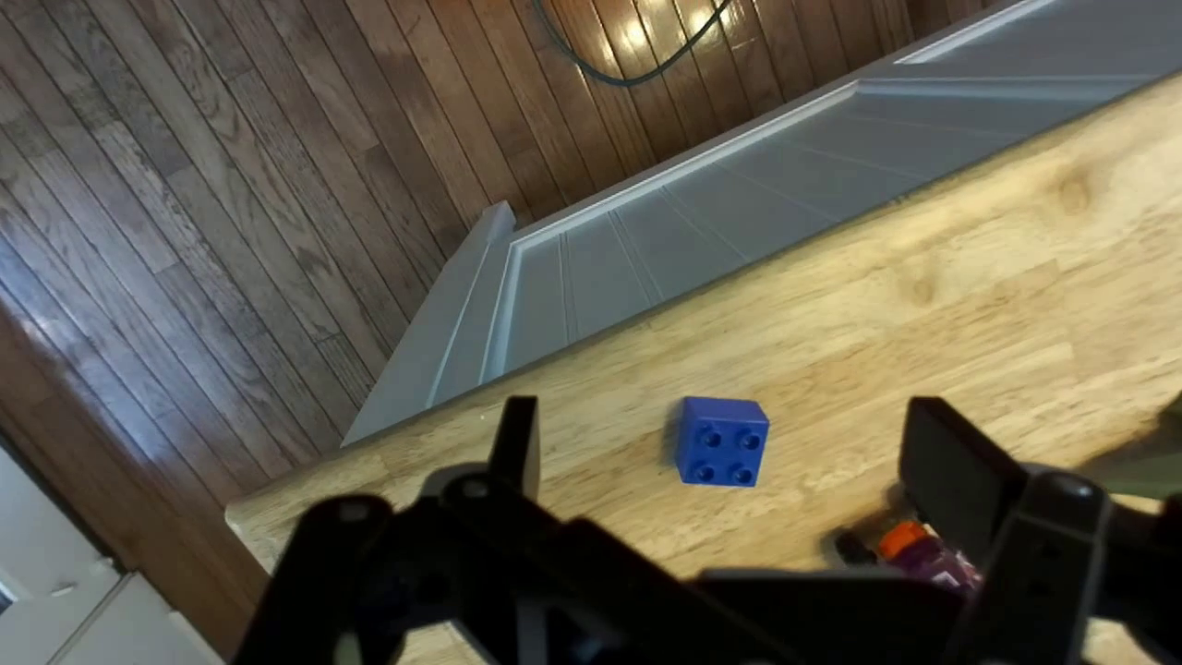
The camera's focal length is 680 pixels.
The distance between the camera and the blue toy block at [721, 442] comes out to 269 millimetres.
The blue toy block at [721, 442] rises 25 millimetres from the countertop.
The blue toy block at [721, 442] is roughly 34 millimetres across.
